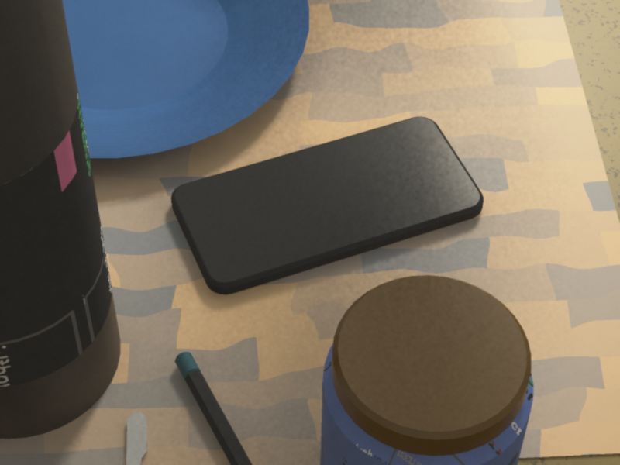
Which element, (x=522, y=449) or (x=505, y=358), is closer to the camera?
(x=505, y=358)

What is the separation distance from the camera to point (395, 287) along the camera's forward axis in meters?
0.508

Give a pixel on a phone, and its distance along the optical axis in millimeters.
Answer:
[324,204], 649 millimeters

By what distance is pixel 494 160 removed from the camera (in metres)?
0.679

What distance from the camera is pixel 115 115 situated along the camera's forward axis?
2.257 ft

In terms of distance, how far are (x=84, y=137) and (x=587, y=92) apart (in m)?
0.317

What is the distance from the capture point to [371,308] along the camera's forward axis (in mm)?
502

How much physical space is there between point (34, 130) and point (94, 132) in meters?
0.221

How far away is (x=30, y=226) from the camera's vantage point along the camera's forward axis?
1.578 feet

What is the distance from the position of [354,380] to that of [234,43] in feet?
0.965

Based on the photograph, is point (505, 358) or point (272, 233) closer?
point (505, 358)

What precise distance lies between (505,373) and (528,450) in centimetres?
10.0

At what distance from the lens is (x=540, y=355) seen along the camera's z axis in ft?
1.980

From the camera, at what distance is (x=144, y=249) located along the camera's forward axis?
0.641 meters

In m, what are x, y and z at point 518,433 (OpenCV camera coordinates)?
(0.076, 0.073, 0.490)

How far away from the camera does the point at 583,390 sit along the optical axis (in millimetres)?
592

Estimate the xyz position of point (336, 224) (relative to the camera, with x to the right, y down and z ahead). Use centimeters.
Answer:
(1.3, -0.4, 64.1)

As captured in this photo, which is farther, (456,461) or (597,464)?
(597,464)
